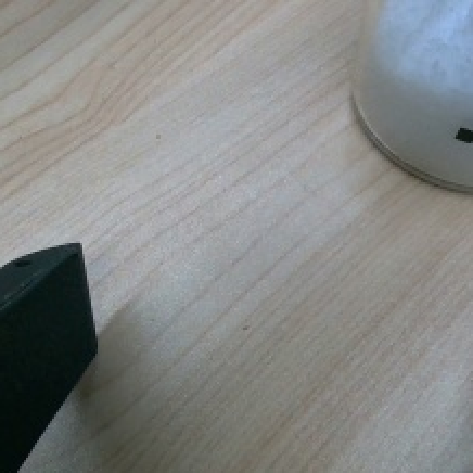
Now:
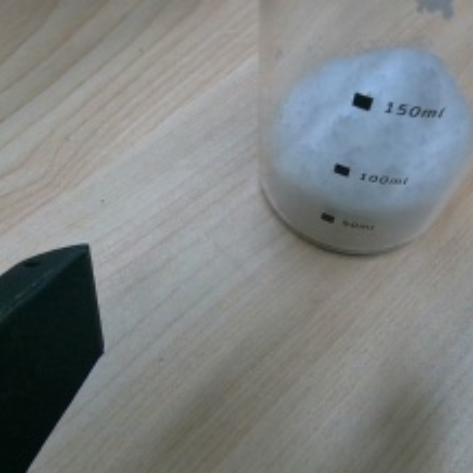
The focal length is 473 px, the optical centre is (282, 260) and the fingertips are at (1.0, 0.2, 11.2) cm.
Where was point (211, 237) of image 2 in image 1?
[298, 176]
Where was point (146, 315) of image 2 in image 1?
[222, 272]
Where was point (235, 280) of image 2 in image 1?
[333, 228]
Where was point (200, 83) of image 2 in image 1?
[269, 2]
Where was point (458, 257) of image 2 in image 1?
out of view
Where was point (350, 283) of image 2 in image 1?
out of view
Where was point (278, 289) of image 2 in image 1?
[389, 238]
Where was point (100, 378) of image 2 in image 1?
[169, 352]
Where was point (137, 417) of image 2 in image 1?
[219, 400]
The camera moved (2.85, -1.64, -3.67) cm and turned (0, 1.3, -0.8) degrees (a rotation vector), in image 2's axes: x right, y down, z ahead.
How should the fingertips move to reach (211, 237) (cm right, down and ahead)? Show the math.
Same point in image 1: (298, 176)
Lens distortion: small
Without the rotation = (298, 176) rotated by (0, -1.3, 0.8) degrees = (288, 176)
Disparity in x = 288 - 211 = 77 px
Pixels from centre = 288 - 282 = 6 px
Depth = (focal length * move right - pixels from centre * move ahead) / disparity = (473 * 2.85 - 6 * (-3.67)) / 77 = (1348.05 - (-22.02)) / 77 = 1370.07 / 77 = 17.8 cm
Right of the camera = (x - centre x) * depth / focal length = (211 - 282) * 17.8 / 473 = -2.7 cm
Down from the camera = (y - centre y) * depth / focal length = (237 - 260) * 17.8 / 473 = -0.9 cm
Offset = (right, down, depth) - fingertips = (-2.7, -0.9, 17.8) - (1.0, 0.2, 11.2) = (-3.7, -1.1, 6.6) cm
Is that point where the fingertips would close? no
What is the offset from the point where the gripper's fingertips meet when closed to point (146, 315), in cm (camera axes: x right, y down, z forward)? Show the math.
Same point in image 1: (222, 272)
Lens distortion: small
Without the rotation = (222, 272) rotated by (0, -1.3, 0.8) degrees = (211, 271)
Disparity in x = 211 - 146 = 65 px
Pixels from centre = 211 - 282 = -71 px
Depth = (focal length * move right - pixels from centre * move ahead) / disparity = (473 * 2.85 - (-71) * (-3.67)) / 65 = (1348.05 - 260.57) / 65 = 1087.48 / 65 = 16.7 cm
Right of the camera = (x - centre x) * depth / focal length = (146 - 282) * 16.7 / 473 = -4.8 cm
Down from the camera = (y - centre y) * depth / focal length = (315 - 260) * 16.7 / 473 = 1.9 cm
Offset = (right, down, depth) - fingertips = (-4.8, 1.9, 16.7) - (1.0, 0.2, 11.2) = (-5.8, 1.7, 5.5) cm
Is that point where the fingertips would close? no
